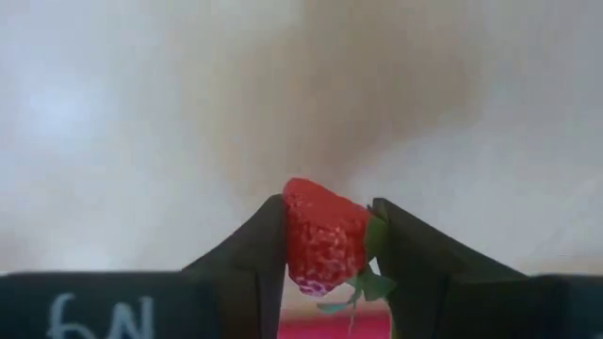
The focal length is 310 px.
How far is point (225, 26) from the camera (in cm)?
9.2
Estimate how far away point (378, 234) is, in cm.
8.7
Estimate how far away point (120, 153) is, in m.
0.120
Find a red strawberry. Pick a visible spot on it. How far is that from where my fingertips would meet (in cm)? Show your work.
Where the fingertips would meet: at (329, 220), depth ≈ 10.9 cm
Red strawberry: at (327, 220), depth ≈ 8.6 cm
Ahead = object depth - fingertip depth = 8.6 - 10.9 = -2.3 cm
Right of the fingertips ≈ -0.3 cm
Down from the fingertips ≈ -0.4 cm
Distance = sqrt(ahead^2 + right^2 + down^2) = sqrt((-2.3)^2 + (-0.3)^2 + (-0.4)^2) = 2.4 cm
